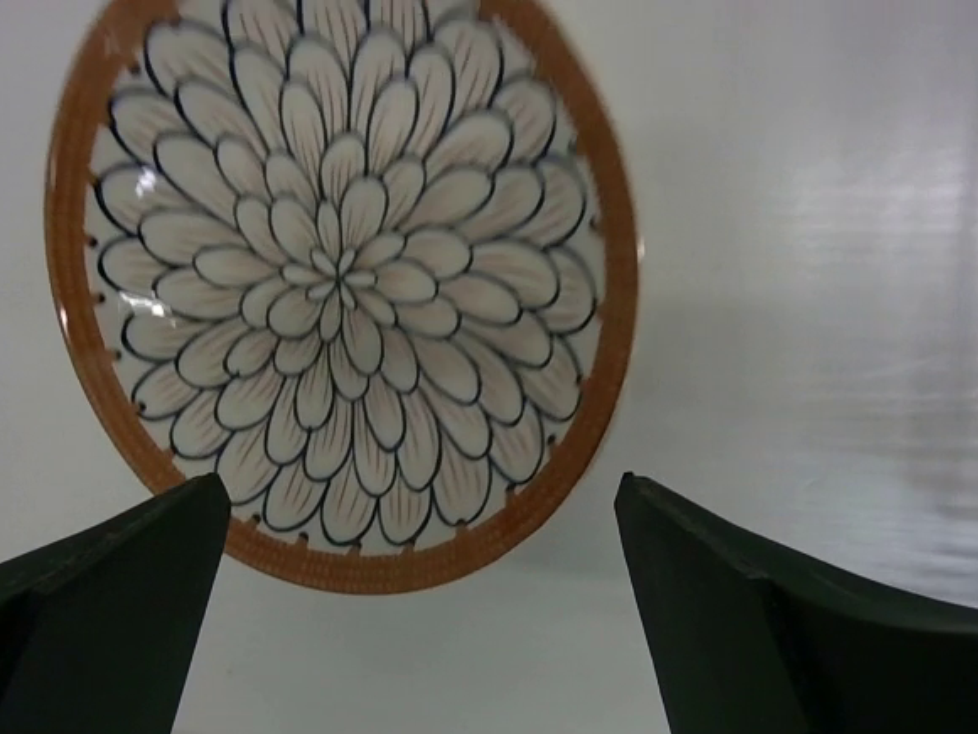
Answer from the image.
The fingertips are 7.9 centimetres off the table.
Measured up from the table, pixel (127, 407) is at 3.2 centimetres.
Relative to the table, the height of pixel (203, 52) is 2.0 centimetres.
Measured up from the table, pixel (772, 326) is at 0.0 centimetres.
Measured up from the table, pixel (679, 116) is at 0.0 centimetres.
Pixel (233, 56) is 1.7 centimetres above the table.
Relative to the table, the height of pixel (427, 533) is 2.5 centimetres.
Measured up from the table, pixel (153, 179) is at 1.9 centimetres.
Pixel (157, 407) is 2.6 centimetres above the table.
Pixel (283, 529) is 2.6 centimetres above the table.
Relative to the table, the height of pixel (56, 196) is 3.6 centimetres.
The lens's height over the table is 20.6 centimetres.
